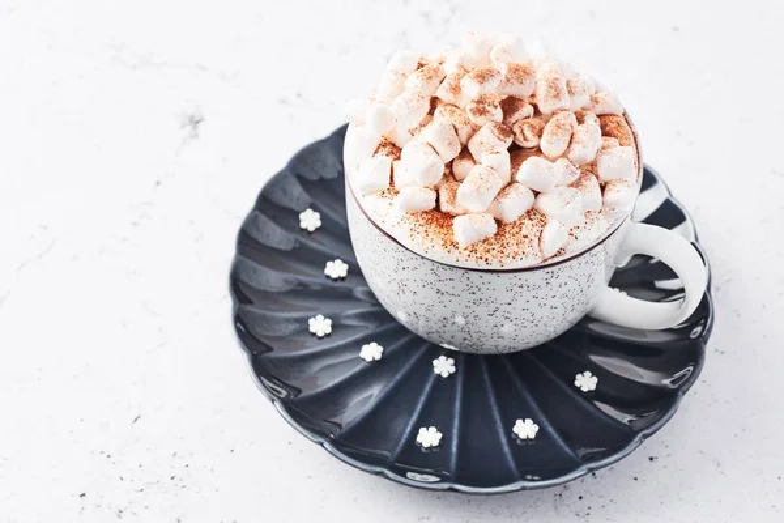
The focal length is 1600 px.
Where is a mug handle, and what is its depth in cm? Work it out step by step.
Position in the image: (670, 258)
Endpoints: (622, 326), (684, 238)
Size in the image = √((684 - 622)² + (326 - 238)²) = 108 px
Actual size ≈ 3.5 cm
Distance from the camera = focal length × actual size / size in the image = 1600 × 3.5 / 108 = 51.9 cm
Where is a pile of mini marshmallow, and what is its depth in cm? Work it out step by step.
Position in the image: (478, 130)
Endpoints: (348, 114), (635, 166)
Size in the image = √((635 - 348)² + (166 - 114)²) = 292 px
Actual size ≈ 9.3 cm
Distance from the camera = focal length × actual size / size in the image = 1600 × 9.3 / 292 = 51.0 cm
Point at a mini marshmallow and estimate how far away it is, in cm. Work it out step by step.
Position in the image: (550, 89)
Endpoints: (549, 64), (553, 111)
Size in the image = √((553 - 549)² + (111 - 64)²) = 47 px
Actual size ≈ 1.5 cm
Distance from the camera = focal length × actual size / size in the image = 1600 × 1.5 / 47 = 51.1 cm
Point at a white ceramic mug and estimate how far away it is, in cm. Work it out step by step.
Position in the image: (519, 290)
Endpoints: (367, 283), (704, 288)
Size in the image = √((704 - 367)² + (288 - 283)²) = 337 px
Actual size ≈ 11.0 cm
Distance from the camera = focal length × actual size / size in the image = 1600 × 11.0 / 337 = 52.2 cm
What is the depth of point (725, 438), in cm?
55.6
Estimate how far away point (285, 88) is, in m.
0.675
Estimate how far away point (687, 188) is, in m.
0.636
